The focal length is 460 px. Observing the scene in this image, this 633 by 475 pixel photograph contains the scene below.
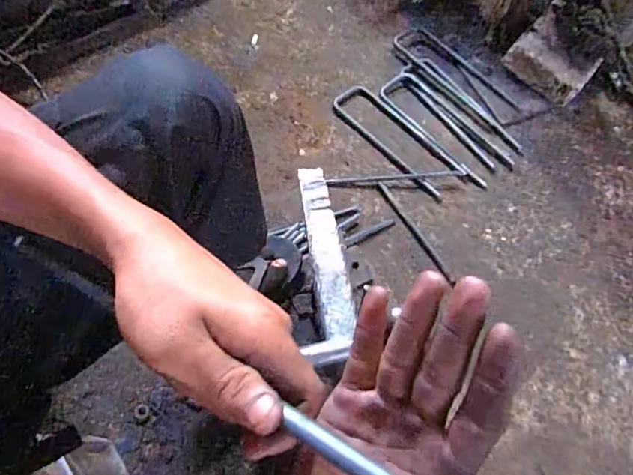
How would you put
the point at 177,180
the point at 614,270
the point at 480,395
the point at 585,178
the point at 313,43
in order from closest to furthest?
the point at 480,395 → the point at 177,180 → the point at 614,270 → the point at 585,178 → the point at 313,43

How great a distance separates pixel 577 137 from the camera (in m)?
1.169

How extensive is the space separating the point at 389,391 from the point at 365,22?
1.301 m

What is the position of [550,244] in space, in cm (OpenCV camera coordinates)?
(51.8, 1.6, 102.3)

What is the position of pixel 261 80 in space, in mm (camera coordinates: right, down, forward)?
(-142, -405, 1190)

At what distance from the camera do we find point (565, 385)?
2.888 feet

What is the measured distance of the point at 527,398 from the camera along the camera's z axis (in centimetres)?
87.0

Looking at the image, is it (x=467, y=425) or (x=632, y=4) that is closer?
(x=467, y=425)

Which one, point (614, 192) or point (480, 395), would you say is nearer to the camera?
point (480, 395)

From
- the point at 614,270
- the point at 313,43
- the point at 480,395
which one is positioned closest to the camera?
the point at 480,395

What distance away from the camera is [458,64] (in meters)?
1.240

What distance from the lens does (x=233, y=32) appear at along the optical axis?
1258mm

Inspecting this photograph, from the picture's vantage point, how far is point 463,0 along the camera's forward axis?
4.157 ft

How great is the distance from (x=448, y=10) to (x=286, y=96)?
53.0cm

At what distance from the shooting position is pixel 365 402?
0.241 metres

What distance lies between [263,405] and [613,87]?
1.362 m

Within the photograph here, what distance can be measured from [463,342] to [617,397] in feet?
2.889

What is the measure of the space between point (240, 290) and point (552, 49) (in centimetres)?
124.5

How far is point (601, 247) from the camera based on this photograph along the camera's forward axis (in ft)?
3.408

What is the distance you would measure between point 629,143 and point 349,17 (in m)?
0.826

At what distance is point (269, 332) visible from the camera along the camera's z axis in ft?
0.735

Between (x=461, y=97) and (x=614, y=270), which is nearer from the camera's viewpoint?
(x=614, y=270)

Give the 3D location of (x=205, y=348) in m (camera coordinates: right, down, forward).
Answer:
(-0.051, 0.051, 0.213)
